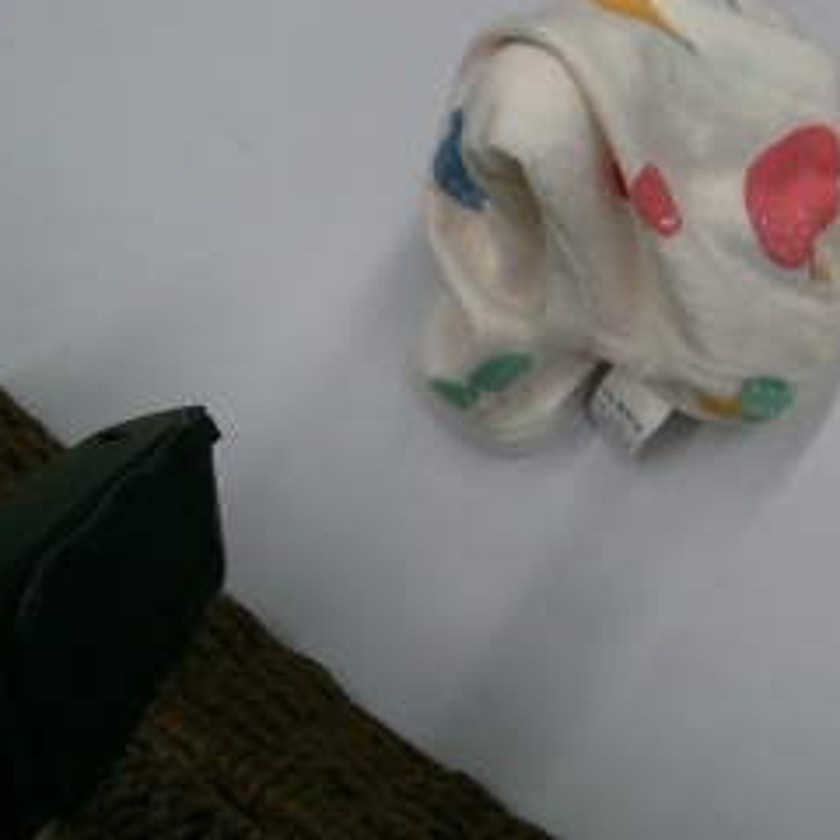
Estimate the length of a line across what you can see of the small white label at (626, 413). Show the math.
Actual span ~ 1.9 cm
Opposite edges: (598, 391), (650, 433)
Span in pixels = sqrt((650 - 598)**2 + (433 - 391)**2) = 67 px
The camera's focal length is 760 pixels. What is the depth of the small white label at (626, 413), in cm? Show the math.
Depth = focal length * actual span / span in pixels = 760 * 1.9 / 67 = 21.6 cm
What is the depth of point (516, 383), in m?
0.202
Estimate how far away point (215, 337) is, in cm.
25.2
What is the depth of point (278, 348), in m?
0.249
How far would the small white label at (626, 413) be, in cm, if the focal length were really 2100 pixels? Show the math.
Depth = focal length * actual span / span in pixels = 2100 * 1.9 / 67 = 59.6 cm
